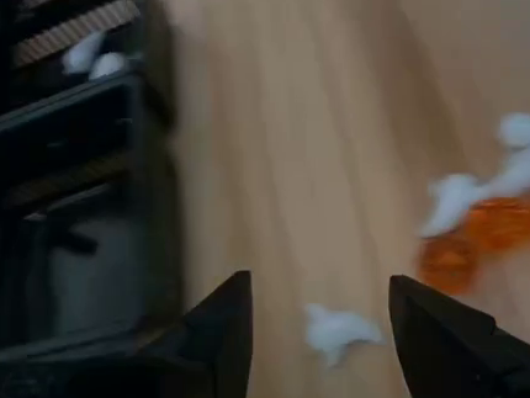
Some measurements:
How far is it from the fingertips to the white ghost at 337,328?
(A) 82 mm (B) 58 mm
(B)

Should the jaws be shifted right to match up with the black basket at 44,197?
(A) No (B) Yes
(A)

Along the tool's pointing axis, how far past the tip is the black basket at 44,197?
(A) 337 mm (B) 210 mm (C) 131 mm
(C)

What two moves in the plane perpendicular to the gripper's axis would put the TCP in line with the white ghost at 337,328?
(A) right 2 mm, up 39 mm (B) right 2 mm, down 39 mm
(B)

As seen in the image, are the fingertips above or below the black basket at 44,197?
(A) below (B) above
(A)

